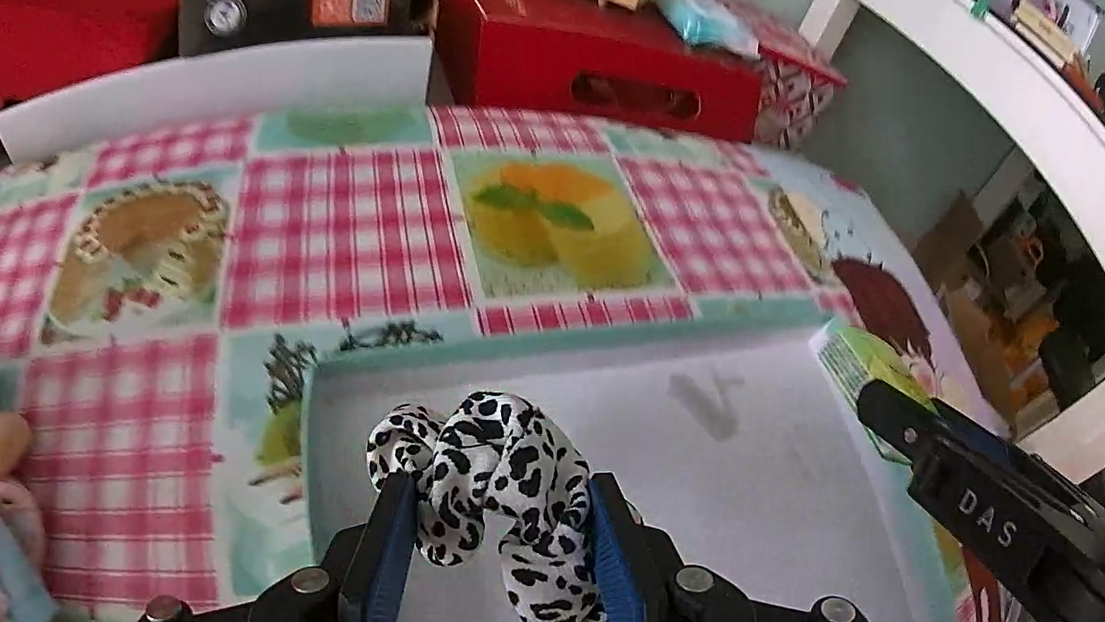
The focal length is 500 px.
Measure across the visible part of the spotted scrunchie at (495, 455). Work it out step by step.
Actual size: about 4.3 cm
Edges: (447, 565), (570, 442)
Size in the image = sqrt((570 - 447)^2 + (565 - 442)^2) = 174 px
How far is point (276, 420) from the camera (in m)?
0.190
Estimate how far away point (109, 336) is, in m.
0.191
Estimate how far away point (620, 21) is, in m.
0.412
